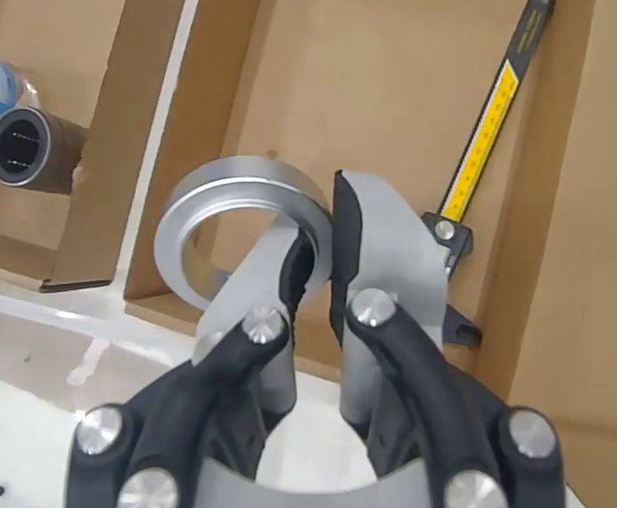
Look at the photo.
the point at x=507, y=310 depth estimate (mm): 234
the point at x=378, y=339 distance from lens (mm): 85
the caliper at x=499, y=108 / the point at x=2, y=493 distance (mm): 462
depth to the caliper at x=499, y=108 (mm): 259
